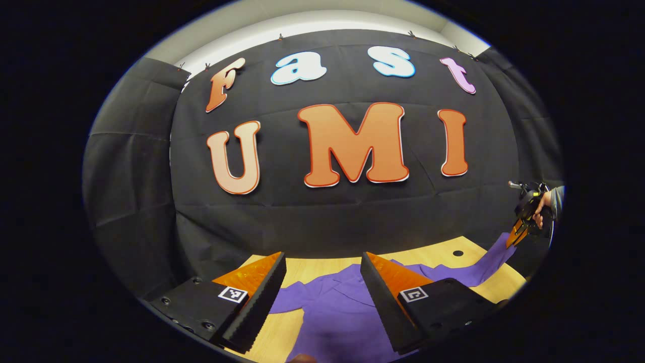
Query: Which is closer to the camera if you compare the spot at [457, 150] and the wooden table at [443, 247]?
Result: The spot at [457, 150].
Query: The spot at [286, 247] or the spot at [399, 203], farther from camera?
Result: The spot at [286, 247].
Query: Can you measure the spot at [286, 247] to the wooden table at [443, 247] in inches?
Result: 31.4 in.
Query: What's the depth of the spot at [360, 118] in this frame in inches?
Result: 20.7 in.
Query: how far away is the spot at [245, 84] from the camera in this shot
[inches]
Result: 22.3 in.
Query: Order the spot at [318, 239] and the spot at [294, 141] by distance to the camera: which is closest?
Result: The spot at [294, 141].
